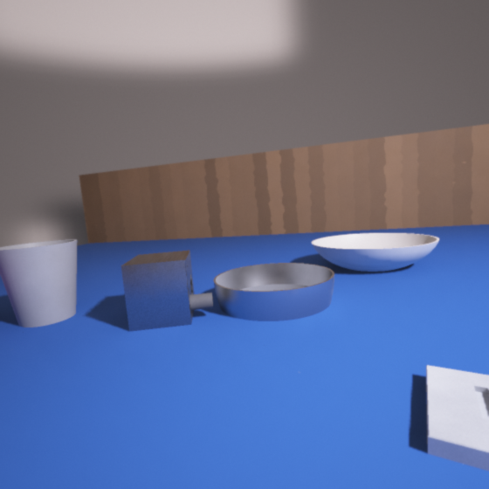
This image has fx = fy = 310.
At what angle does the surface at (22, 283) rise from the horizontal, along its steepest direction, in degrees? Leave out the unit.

82

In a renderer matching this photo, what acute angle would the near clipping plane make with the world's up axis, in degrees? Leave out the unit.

7

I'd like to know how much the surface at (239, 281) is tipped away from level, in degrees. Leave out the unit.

80

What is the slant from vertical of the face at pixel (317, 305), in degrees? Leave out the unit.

12

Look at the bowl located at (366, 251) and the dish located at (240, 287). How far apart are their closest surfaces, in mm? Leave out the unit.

66

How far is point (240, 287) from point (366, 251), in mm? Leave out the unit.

181

